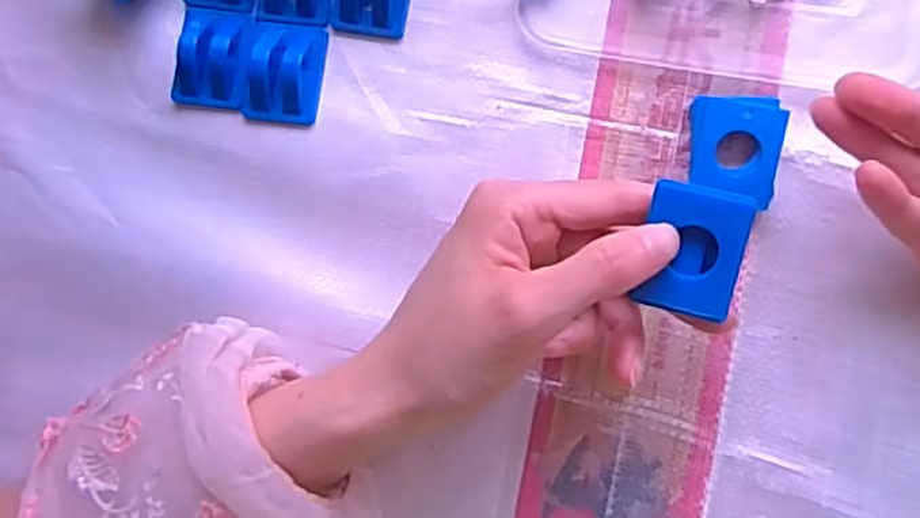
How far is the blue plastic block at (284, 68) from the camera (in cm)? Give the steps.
Edges: (290, 24), (278, 123)
True size ≈ 4.4 cm
Apparent size = √((290 − 278)² + (123 − 24)²) = 100 px
Focal length ≈ 810 px
Distance from the camera = focal length × true size ÷ apparent size = 810 × 4.4 ÷ 100 = 35.6 cm
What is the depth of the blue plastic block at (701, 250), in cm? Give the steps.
Edges: (708, 186), (676, 313)
True size ≈ 4.5 cm
Apparent size = √((708 − 676)² + (313 − 186)²) = 131 px
Distance from the camera = focal length × true size ÷ apparent size = 810 × 4.5 ÷ 131 = 27.8 cm
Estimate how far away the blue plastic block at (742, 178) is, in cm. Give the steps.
Edges: (760, 96), (760, 210)
True size ≈ 4.6 cm
Apparent size = 210 − 96 = 114 px
Distance from the camera = focal length × true size ÷ apparent size = 810 × 4.6 ÷ 114 = 32.7 cm
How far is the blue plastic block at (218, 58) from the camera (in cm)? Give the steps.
Edges: (218, 9), (205, 107)
True size ≈ 4.4 cm
Apparent size = √((218 − 205)² + (107 − 9)²) = 99 px
Distance from the camera = focal length × true size ÷ apparent size = 810 × 4.4 ÷ 99 = 36.0 cm
